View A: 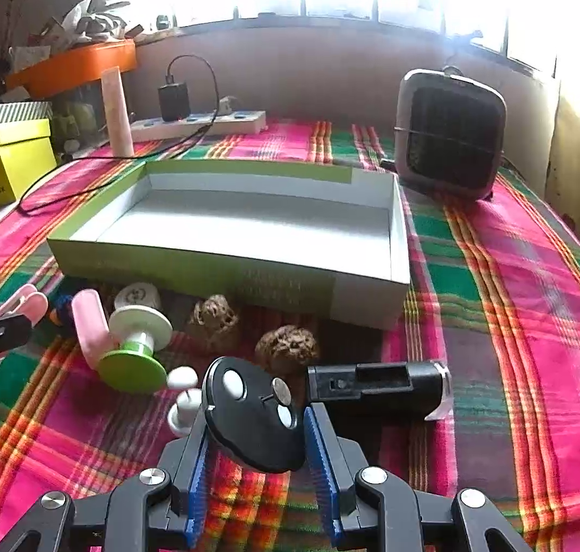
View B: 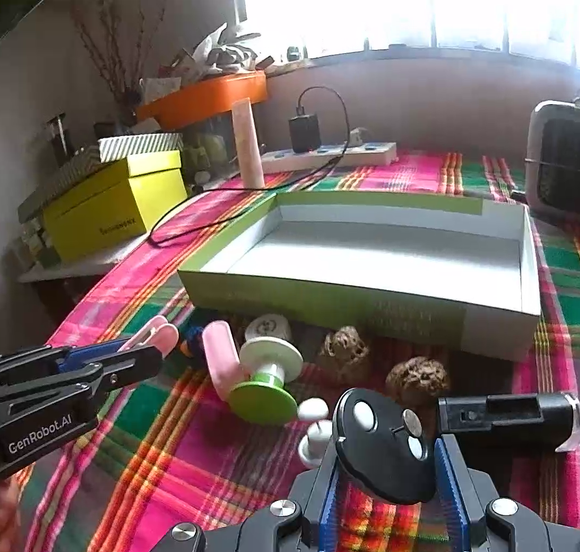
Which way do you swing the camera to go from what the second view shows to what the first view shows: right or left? right
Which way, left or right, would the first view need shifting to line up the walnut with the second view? right
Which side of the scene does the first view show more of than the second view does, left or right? right
